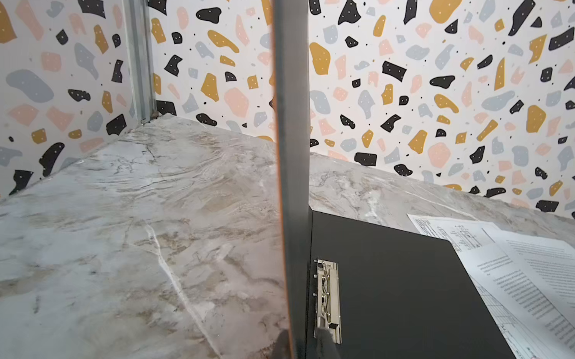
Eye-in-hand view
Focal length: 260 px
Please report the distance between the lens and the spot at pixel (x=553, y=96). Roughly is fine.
approximately 0.53 metres

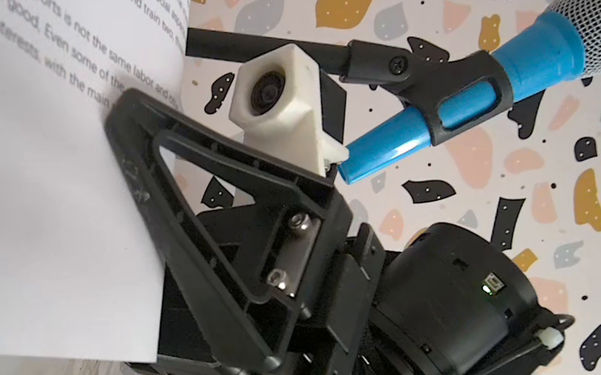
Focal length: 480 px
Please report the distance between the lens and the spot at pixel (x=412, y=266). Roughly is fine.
approximately 0.24 metres

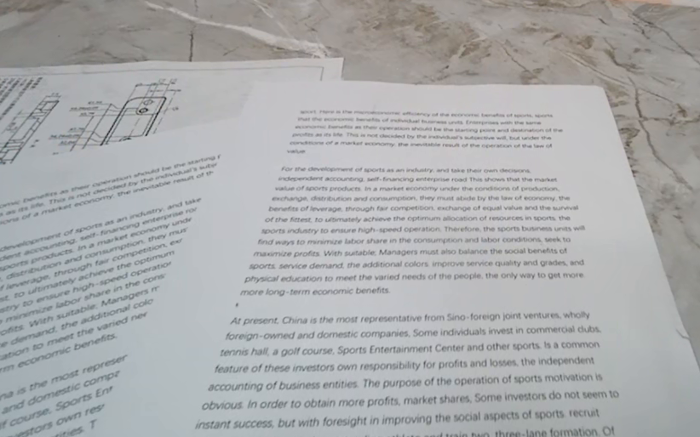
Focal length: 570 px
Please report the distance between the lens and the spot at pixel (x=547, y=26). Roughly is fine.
approximately 0.38 metres

